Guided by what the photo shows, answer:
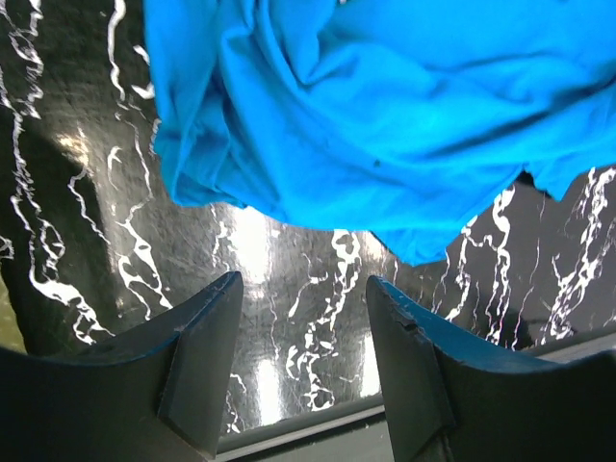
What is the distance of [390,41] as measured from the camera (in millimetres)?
262

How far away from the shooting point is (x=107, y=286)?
268mm

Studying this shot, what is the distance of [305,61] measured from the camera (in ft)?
0.67

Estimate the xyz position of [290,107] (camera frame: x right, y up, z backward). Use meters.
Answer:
(-0.012, 0.077, -0.226)

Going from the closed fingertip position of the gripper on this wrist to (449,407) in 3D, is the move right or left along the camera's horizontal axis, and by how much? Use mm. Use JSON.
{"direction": "right", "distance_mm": 27}

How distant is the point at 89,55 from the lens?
0.22 m

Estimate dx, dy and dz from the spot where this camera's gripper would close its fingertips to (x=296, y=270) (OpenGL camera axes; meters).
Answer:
(-0.009, -0.011, -0.166)

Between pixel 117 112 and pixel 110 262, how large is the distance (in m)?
0.10

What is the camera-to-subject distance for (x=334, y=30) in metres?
0.24

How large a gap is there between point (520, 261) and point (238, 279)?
1.194 feet

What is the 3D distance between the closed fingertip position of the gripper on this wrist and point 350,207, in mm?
123

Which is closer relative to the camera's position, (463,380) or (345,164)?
(463,380)

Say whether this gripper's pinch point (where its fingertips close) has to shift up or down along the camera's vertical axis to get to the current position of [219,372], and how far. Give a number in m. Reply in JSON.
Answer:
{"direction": "down", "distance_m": 0.023}

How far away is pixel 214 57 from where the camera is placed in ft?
0.67

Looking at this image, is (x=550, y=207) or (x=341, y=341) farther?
(x=550, y=207)

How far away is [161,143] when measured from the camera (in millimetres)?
232

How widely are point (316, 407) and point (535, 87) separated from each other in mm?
349

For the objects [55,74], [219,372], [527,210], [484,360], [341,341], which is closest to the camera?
[484,360]

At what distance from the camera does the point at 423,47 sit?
27.2 centimetres

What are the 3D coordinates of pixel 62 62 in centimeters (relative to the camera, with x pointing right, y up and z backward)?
(-14.5, 10.1, -21.7)

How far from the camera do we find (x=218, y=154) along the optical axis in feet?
0.75

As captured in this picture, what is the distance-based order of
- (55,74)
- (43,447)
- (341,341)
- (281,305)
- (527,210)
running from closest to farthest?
1. (43,447)
2. (55,74)
3. (281,305)
4. (341,341)
5. (527,210)

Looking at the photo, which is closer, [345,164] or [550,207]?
[345,164]

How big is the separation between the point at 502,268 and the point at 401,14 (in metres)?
0.27

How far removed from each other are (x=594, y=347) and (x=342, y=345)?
390mm

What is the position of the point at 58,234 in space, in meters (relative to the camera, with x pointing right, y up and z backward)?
(-0.167, 0.000, -0.246)

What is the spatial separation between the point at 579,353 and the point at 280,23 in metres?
0.56
